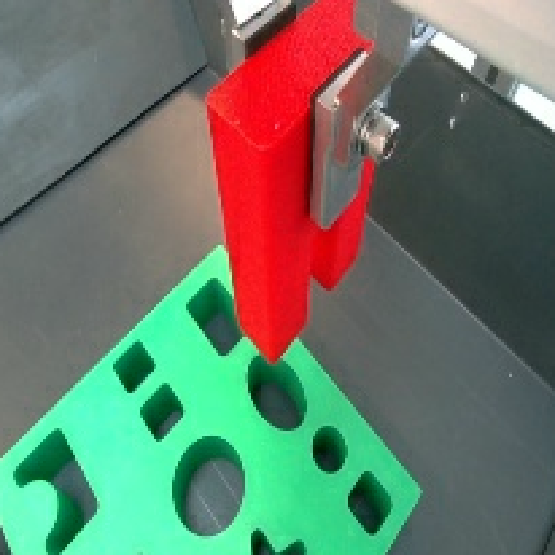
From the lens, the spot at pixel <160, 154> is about 20 inches away.
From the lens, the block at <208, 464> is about 14 inches away.
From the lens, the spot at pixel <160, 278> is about 17 inches away.
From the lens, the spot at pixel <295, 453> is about 13 inches away.
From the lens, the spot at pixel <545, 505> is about 14 inches away.
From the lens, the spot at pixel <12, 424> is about 15 inches away.
